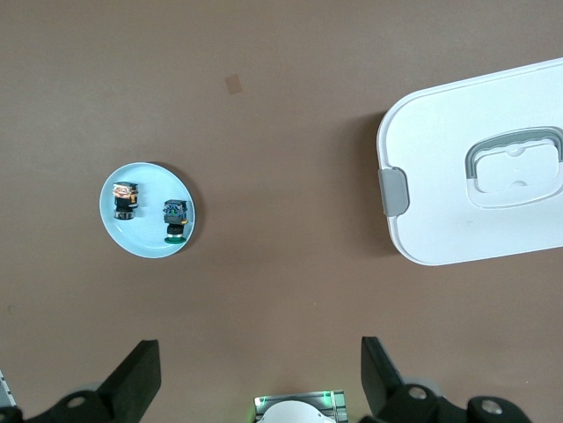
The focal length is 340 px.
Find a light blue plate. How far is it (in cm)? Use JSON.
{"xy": [139, 235], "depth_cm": 65.9}
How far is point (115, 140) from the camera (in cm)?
61.8
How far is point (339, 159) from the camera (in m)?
0.591
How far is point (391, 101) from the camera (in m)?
0.558
